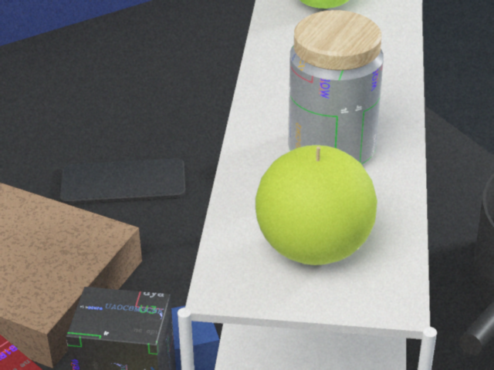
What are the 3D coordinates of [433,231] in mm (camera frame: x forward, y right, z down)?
(1281, 228, 57)

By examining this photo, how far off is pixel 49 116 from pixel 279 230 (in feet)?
2.845

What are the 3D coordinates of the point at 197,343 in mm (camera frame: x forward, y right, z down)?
(1041, -49, 157)

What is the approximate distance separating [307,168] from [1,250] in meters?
0.601

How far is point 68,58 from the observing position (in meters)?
1.603

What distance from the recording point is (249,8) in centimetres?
172.0

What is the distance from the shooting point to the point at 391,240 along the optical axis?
733mm

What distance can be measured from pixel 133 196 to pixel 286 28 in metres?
0.436

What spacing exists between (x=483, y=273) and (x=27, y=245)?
51.2cm

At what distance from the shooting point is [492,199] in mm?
1204

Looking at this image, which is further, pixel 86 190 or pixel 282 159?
pixel 86 190

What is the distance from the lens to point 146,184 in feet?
4.412

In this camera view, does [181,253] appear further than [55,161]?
No

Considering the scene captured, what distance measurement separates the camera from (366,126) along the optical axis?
0.772 meters

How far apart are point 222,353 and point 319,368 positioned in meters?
0.082

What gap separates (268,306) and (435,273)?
1.895 feet

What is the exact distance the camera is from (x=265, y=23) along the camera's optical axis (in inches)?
38.25

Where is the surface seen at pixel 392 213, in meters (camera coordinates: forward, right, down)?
(0.756, 0.105, 0.021)

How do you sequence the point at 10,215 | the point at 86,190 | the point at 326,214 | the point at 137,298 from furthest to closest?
1. the point at 86,190
2. the point at 10,215
3. the point at 137,298
4. the point at 326,214

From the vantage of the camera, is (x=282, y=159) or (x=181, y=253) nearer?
(x=282, y=159)

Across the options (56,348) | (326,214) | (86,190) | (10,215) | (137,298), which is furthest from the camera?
(86,190)

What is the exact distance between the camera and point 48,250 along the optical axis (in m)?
1.179

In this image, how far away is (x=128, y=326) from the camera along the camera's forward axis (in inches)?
36.15
